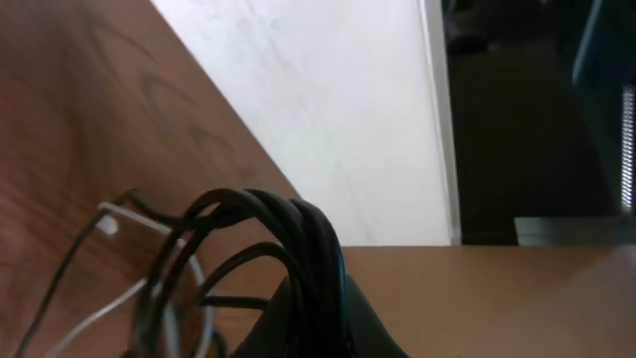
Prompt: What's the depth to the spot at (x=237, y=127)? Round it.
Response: 62 centimeters.

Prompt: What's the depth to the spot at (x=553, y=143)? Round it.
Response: 83 centimeters.

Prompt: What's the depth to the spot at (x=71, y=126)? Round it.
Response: 35 centimeters.

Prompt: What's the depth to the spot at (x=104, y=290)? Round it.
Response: 37 centimeters.

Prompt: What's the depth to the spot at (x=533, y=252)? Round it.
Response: 85 centimeters.

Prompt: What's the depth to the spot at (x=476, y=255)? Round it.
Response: 90 centimeters.

